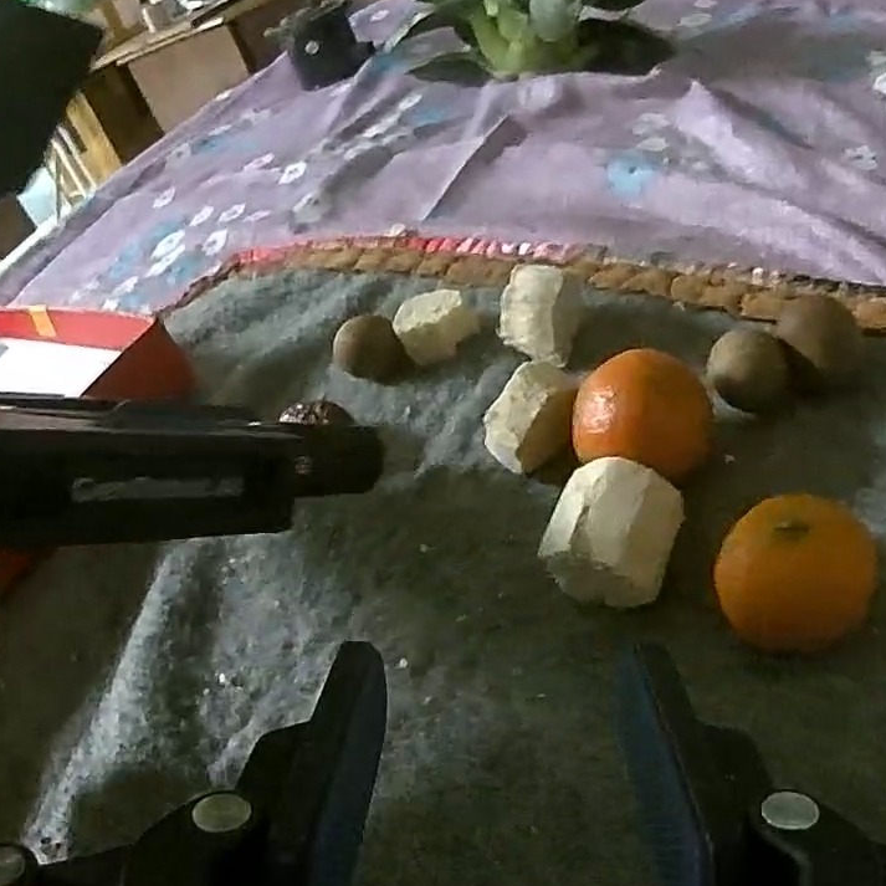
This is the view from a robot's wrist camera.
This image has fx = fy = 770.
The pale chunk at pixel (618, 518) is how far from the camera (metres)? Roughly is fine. 0.16 m
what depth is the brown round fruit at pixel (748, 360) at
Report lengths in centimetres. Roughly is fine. 18 cm
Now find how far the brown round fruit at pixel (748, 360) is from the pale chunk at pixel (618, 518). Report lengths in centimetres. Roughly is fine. 6 cm
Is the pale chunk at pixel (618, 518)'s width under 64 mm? yes
